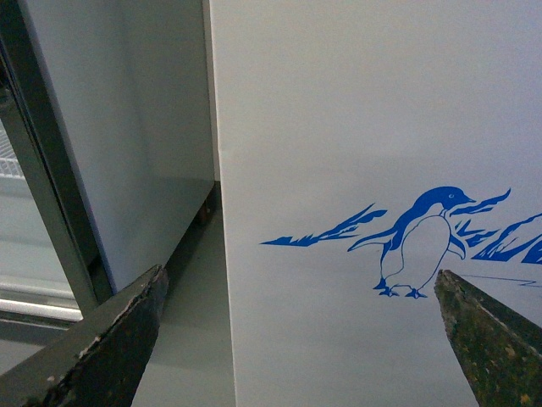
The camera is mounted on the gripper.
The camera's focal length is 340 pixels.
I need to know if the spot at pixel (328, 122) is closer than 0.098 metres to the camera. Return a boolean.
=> false
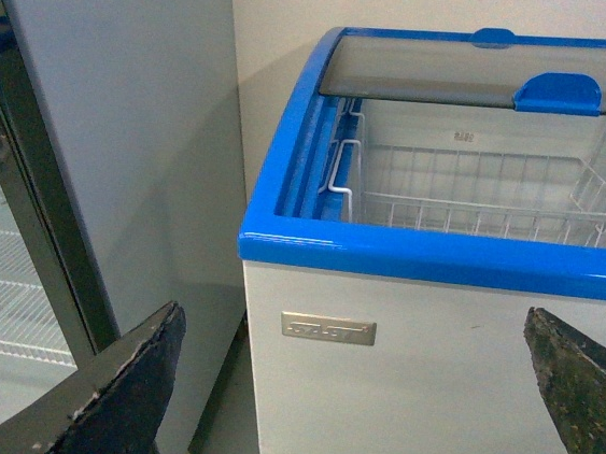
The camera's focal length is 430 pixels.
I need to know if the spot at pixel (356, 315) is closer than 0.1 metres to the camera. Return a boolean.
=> false
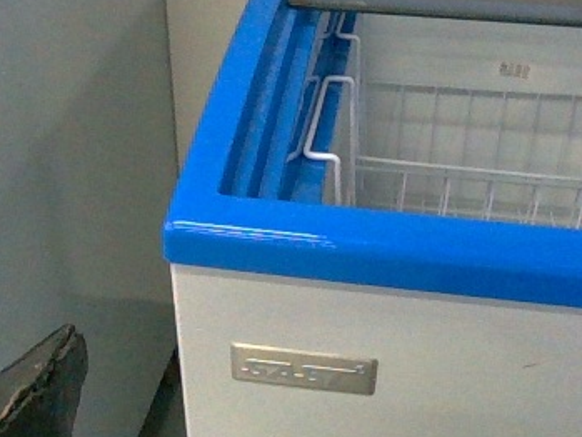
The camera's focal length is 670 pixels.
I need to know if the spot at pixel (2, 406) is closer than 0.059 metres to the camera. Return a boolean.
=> false
